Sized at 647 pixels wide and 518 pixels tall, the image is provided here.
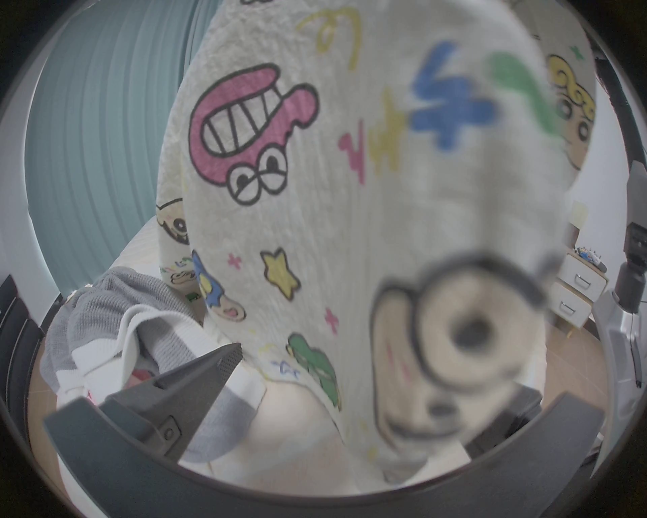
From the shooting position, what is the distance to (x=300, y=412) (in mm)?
122

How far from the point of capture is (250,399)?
0.389 ft

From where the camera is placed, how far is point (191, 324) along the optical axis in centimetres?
12.1

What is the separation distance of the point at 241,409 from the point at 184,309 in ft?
0.409

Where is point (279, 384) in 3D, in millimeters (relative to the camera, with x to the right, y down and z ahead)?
(-43, 123, 145)

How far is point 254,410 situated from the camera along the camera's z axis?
0.115 meters

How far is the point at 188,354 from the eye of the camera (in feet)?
0.372

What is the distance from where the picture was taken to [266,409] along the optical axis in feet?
0.399

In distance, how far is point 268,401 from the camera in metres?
0.128

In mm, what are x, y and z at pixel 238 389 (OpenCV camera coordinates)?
(-73, 112, 119)

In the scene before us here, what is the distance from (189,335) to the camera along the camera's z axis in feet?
0.387

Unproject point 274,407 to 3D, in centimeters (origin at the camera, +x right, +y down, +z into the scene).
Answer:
(-4.4, 13.4, 12.4)

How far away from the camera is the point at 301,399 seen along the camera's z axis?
0.435 ft

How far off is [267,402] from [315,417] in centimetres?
4.5
